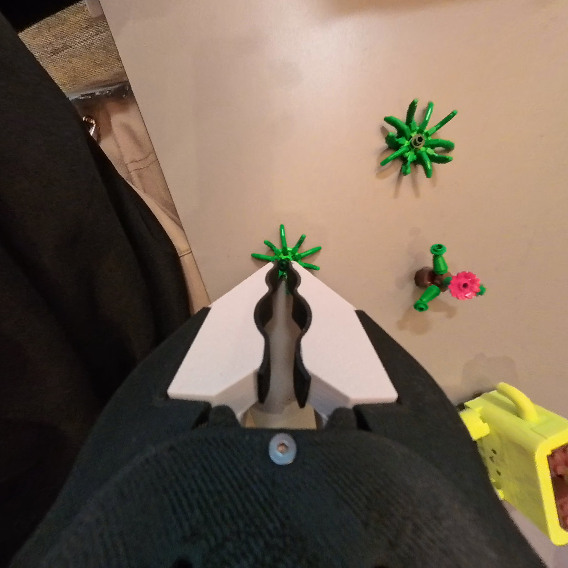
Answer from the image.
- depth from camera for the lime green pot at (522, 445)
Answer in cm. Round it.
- 13 centimetres from the camera.
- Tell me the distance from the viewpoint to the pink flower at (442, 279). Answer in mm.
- 138 millimetres, roughly.
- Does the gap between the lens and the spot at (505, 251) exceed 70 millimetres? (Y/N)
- Y
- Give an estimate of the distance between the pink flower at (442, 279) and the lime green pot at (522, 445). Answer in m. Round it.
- About 0.10 metres, straight-line.
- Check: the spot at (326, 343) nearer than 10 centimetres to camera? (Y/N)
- Y
